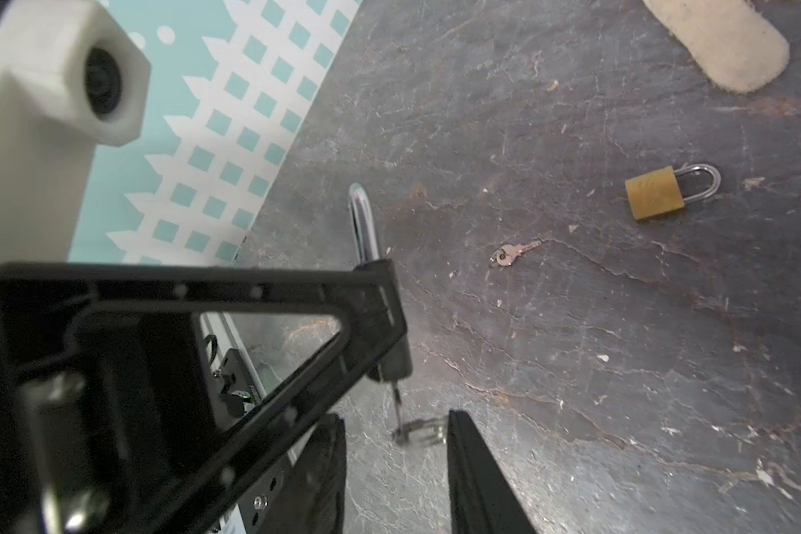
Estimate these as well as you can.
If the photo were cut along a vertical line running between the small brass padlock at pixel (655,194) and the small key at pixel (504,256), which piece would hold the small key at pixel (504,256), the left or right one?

Left

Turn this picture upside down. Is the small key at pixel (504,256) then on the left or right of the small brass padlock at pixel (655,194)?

Right

